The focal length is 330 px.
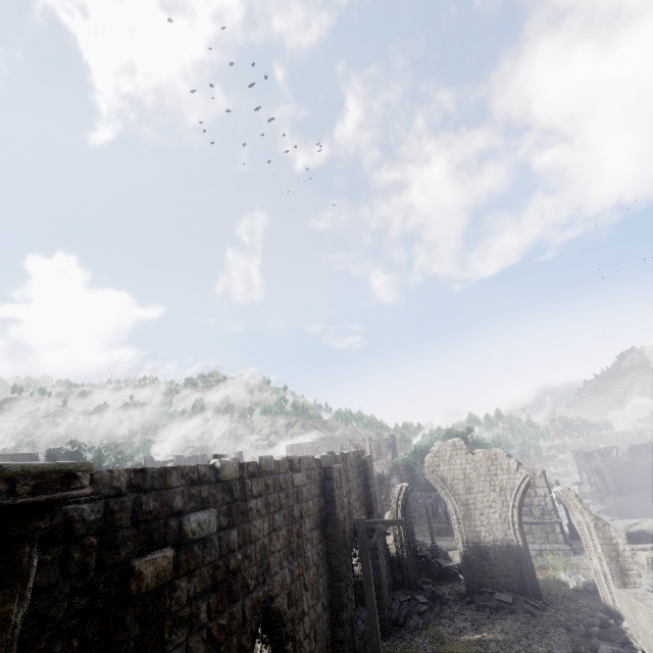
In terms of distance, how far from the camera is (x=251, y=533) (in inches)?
270

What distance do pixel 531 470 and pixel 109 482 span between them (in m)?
30.3

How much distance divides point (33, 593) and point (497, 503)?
20.0 meters

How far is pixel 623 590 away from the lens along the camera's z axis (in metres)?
12.5

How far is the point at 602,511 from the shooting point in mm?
53812

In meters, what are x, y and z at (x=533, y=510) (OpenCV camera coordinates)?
(15.92, 14.19, 25.16)

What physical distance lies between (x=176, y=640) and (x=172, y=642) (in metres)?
0.06

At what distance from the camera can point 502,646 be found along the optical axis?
12.1m

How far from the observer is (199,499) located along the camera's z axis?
18.8 feet

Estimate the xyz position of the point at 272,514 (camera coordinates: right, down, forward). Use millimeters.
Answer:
(-1271, 4468, 7750)

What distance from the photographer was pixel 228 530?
6215 millimetres

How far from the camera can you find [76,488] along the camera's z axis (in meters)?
2.38

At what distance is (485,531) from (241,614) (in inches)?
636

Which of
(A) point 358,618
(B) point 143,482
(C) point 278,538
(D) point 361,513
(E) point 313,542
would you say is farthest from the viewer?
(D) point 361,513

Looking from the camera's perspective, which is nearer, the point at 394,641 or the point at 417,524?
the point at 394,641

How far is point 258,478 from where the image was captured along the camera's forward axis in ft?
24.7

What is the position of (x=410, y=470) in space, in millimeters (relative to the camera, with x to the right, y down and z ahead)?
(12375, 21225, 48000)

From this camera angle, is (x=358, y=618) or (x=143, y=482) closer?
(x=143, y=482)

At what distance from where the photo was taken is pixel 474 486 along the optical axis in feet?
59.6

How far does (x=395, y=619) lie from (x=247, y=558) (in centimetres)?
1304

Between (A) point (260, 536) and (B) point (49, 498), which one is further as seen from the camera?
(A) point (260, 536)

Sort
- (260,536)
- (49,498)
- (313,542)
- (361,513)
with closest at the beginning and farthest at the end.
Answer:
(49,498), (260,536), (313,542), (361,513)

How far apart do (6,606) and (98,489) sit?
229cm
